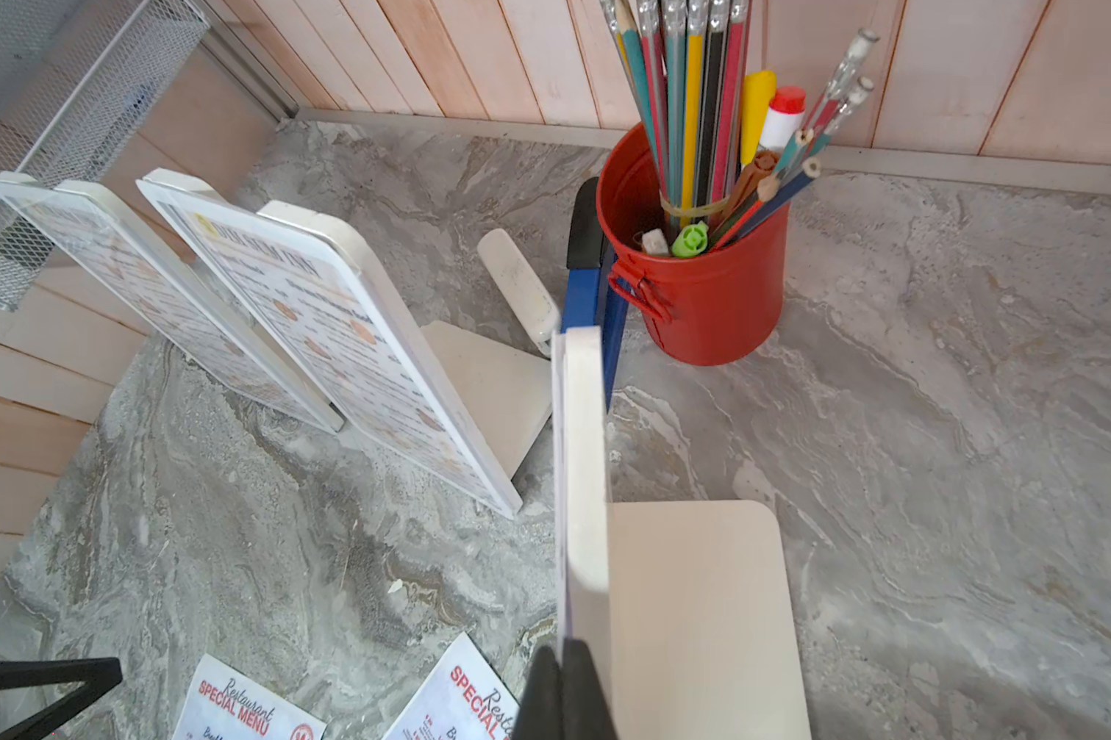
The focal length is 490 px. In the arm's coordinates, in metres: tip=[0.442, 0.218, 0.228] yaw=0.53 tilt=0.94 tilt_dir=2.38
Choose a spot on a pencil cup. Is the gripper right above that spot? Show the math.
Pencil cup: pixel (708, 301)
Where the gripper would land: (701, 648)
Offset right in the image ≈ 0.029 m
Offset up in the image ≈ 0.156 m
Image right, in the arm's axes = (cos(yaw), sin(yaw)) = (cos(0.53), sin(0.53)) = (0.863, 0.506)
Image up, in the arm's axes = (-sin(yaw), cos(yaw)) = (-0.506, 0.863)
Move = offset right × image right + offset up × image up = 0.029 × (0.863, 0.506) + 0.156 × (-0.506, 0.863) = (-0.054, 0.149) m
Target = tip + move = (0.442, 0.218) + (-0.054, 0.149) = (0.388, 0.367) m
Length of the move = √((-0.054)² + 0.149²) = 0.158 m
Lined up (within 0.02 m)? 0.158 ≥ 0.02, so no
